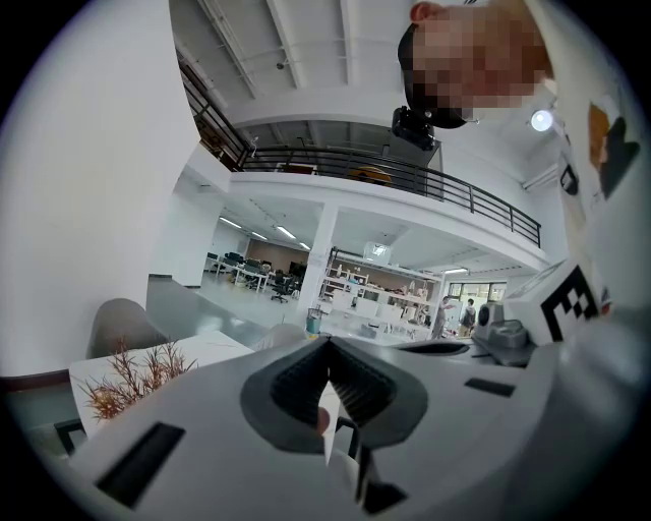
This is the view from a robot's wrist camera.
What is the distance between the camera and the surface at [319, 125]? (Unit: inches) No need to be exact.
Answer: 157 in
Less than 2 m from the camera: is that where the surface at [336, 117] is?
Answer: No
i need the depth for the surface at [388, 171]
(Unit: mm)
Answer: 2757 mm
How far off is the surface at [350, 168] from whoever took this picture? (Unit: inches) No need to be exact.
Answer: 109 in
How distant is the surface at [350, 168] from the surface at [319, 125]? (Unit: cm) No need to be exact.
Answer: 284 cm
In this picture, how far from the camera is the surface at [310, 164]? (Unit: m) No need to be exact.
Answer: 2.98 m
